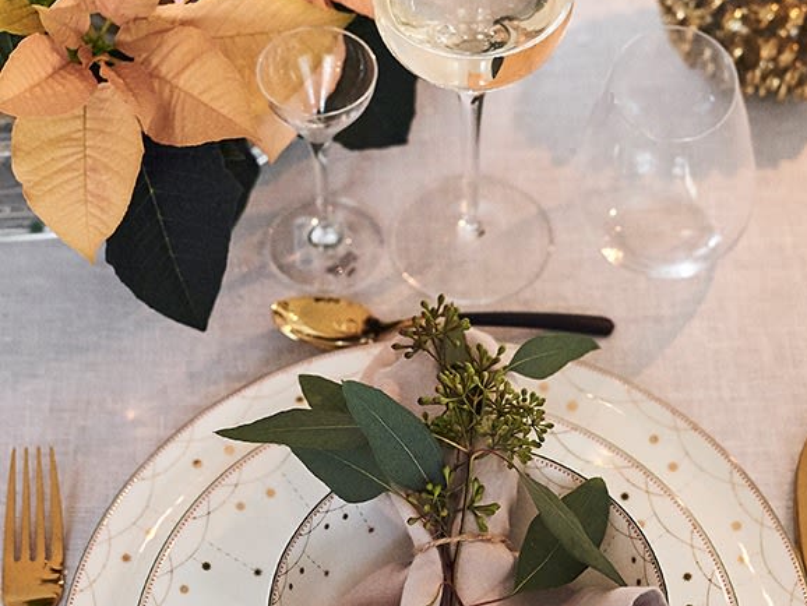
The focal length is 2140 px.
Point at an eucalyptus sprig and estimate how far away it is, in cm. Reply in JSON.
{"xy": [446, 465], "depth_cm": 84.2}
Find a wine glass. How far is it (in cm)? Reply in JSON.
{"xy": [474, 37], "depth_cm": 93.0}
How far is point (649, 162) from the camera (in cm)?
101.6
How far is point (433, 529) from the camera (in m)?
0.84
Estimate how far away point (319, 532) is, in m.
0.86
